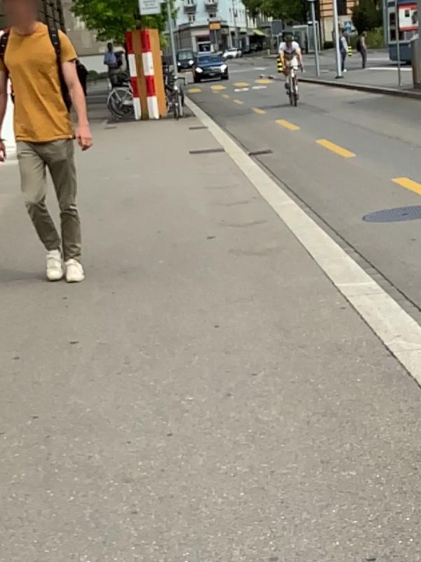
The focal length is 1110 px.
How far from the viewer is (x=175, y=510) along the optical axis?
11.6 ft

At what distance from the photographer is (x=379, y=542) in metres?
3.19

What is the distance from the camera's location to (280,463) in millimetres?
3882

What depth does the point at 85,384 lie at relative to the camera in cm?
498
